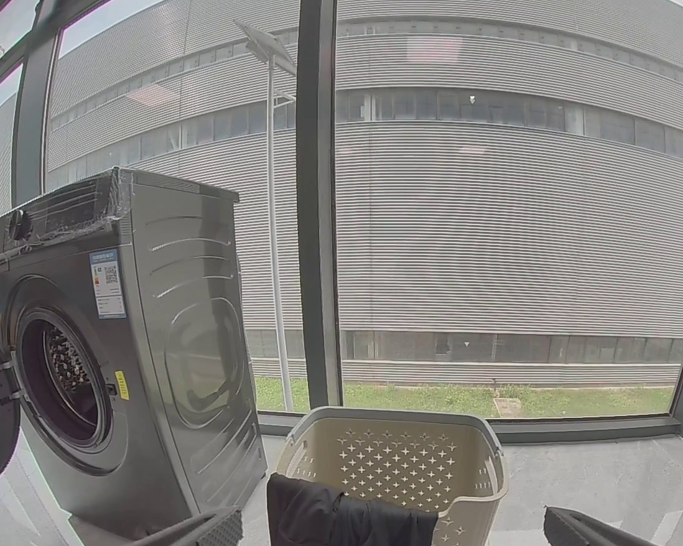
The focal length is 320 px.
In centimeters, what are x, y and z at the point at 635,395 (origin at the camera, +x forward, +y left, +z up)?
(89.5, -116.0, -42.8)

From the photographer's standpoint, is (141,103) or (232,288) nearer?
(232,288)

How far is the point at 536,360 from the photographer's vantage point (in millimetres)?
970

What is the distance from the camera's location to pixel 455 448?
579 millimetres

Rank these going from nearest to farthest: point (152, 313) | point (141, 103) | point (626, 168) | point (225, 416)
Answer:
point (152, 313)
point (225, 416)
point (626, 168)
point (141, 103)

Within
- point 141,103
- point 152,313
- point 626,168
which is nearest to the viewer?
point 152,313

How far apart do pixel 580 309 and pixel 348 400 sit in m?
0.891

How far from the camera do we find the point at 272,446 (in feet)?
3.422

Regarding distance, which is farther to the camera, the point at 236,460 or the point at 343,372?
the point at 343,372

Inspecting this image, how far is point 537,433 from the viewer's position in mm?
929

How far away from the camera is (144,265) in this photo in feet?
1.710

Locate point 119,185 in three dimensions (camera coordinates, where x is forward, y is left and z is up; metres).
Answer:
(0.470, 0.350, 0.151)

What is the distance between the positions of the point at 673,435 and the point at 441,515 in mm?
1330

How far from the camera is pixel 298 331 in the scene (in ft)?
3.624

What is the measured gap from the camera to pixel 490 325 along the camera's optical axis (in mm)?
991

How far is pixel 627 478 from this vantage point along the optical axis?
64.7 cm

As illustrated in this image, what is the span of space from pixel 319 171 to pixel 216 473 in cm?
83.0

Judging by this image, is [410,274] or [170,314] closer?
[170,314]

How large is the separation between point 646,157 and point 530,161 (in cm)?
46.3

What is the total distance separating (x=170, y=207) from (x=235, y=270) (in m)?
0.269

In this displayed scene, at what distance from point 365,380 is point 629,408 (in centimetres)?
108.7

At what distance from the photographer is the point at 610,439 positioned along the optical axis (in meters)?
0.868

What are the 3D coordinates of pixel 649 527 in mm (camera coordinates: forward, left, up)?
(440, -822, -636)
